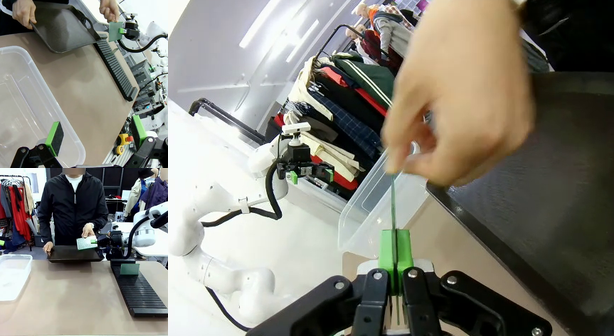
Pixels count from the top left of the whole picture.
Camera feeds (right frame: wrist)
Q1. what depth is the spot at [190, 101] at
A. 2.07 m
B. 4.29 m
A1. A.

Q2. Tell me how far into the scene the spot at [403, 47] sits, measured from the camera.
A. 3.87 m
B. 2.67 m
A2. B.

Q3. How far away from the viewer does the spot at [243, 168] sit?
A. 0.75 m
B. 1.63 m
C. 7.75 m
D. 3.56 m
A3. B.

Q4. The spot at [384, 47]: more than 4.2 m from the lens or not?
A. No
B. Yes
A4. A.

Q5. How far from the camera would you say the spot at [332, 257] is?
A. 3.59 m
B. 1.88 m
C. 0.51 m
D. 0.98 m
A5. B.

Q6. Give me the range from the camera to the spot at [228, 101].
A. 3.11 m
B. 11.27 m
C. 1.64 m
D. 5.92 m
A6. A.

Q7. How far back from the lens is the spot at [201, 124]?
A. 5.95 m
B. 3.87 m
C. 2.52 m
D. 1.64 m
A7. D.

